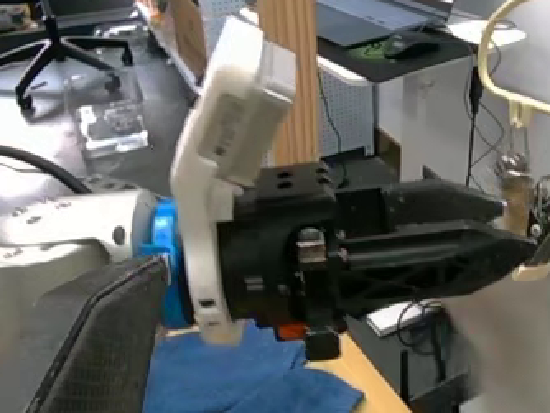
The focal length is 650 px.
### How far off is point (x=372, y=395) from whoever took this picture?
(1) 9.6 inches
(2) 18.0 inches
2

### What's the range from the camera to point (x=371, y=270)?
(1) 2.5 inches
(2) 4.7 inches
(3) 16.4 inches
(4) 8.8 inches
4

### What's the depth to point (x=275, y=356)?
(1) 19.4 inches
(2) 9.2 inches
1

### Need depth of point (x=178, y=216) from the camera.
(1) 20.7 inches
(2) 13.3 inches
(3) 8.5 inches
3

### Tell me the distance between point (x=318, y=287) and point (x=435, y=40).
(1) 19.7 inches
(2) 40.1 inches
2

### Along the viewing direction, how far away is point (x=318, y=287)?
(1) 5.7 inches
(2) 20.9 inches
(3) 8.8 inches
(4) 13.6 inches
3

